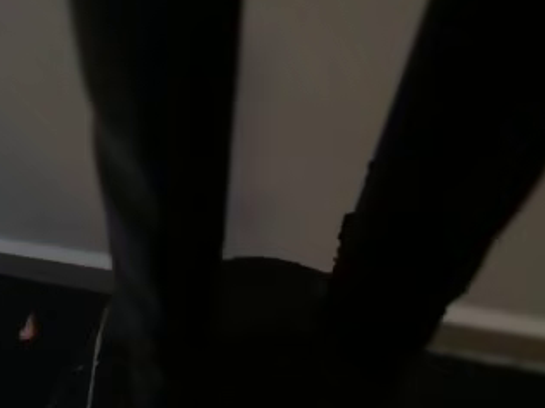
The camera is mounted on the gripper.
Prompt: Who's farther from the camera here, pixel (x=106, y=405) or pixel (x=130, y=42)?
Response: Pixel (x=106, y=405)

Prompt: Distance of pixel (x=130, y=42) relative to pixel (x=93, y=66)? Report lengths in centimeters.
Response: About 0.6 cm

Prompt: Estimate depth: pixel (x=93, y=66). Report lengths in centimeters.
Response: About 5.5 cm

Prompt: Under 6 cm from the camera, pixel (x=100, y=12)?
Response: Yes

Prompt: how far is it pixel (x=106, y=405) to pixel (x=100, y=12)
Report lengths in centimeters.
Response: About 4.1 cm

